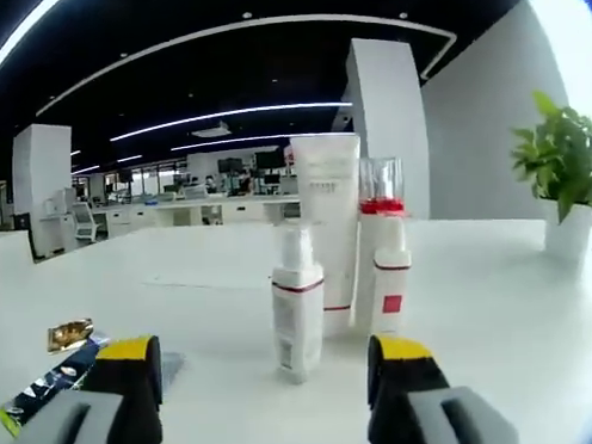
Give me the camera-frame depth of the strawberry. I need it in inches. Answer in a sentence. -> I can't spot any strawberry.
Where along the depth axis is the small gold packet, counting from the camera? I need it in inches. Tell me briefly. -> About 7 in from the camera.
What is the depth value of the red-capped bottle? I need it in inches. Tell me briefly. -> 7 in, roughly.
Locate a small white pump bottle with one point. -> (297,316)
